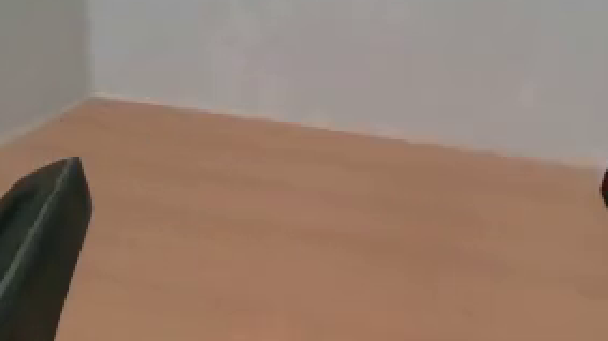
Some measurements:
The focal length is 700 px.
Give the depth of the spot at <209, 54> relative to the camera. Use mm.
1043 mm

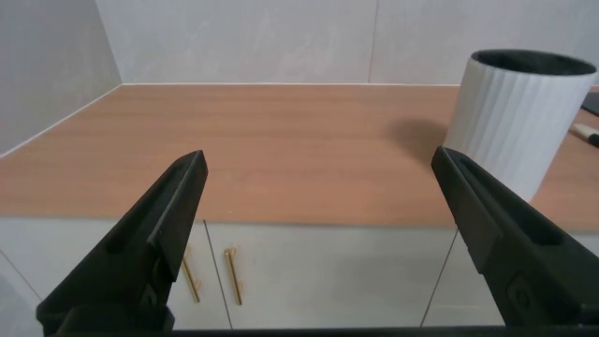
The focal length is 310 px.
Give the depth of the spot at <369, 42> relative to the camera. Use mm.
885 mm

